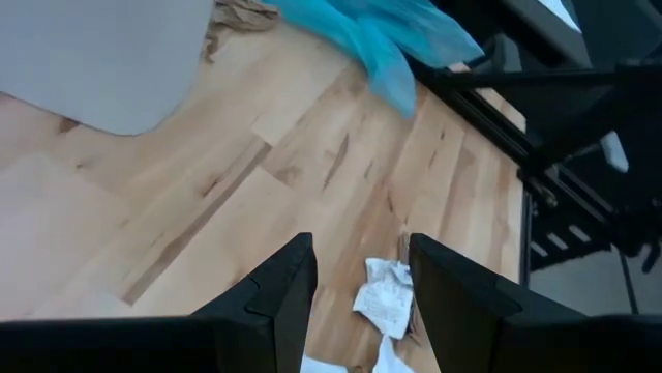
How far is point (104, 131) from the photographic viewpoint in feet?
0.93

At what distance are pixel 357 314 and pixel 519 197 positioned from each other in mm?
393

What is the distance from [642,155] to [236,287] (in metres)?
1.70

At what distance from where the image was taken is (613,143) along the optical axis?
1.32 m

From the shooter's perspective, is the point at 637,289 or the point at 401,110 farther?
the point at 637,289

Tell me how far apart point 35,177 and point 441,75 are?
21.62 inches

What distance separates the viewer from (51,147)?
0.26m

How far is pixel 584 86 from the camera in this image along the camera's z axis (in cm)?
48.4

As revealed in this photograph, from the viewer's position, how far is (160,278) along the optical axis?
252mm

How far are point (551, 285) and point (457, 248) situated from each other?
1780mm

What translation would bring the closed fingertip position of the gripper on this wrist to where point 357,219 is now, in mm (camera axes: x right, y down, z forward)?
(16, 13, 261)

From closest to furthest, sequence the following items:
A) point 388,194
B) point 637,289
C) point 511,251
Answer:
point 388,194 < point 511,251 < point 637,289

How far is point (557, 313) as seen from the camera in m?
0.06

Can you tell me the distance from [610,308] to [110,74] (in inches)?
103.70

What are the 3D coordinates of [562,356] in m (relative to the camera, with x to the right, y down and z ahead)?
(0.031, 0.023, 0.045)

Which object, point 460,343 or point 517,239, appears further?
point 517,239

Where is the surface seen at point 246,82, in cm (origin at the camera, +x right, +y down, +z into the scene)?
(-10.1, -12.5, 38.8)

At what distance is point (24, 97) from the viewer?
10.36 inches

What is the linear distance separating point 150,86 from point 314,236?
0.690 feet

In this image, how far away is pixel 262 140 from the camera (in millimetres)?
360

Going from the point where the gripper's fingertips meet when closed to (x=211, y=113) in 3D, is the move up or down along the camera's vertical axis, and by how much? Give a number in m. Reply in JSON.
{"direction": "up", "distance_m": 0.098}

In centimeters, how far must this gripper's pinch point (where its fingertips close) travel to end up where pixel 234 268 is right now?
20.2

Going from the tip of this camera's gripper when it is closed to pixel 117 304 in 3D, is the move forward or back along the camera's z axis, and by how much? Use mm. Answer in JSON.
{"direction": "forward", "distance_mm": 122}

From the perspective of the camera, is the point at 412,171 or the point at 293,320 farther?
the point at 412,171

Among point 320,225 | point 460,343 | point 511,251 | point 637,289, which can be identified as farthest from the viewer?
point 637,289

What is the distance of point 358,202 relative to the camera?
383 mm

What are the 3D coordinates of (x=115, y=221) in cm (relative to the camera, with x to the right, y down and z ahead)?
(-16.8, 2.4, 25.6)
